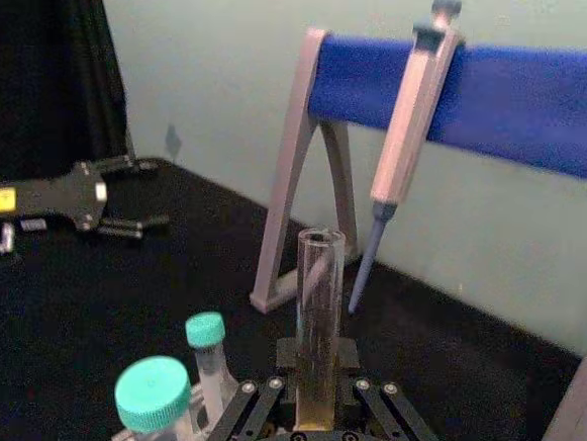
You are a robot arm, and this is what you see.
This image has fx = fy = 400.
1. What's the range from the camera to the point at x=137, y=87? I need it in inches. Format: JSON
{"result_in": 33.9}
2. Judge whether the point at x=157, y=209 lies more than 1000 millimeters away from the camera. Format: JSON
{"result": false}
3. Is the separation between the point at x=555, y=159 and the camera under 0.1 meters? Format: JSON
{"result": false}
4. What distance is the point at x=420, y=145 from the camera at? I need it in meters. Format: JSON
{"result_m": 0.276}
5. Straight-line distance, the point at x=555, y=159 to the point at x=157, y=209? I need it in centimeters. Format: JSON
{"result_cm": 55.5}
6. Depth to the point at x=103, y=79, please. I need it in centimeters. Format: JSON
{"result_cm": 88.5}
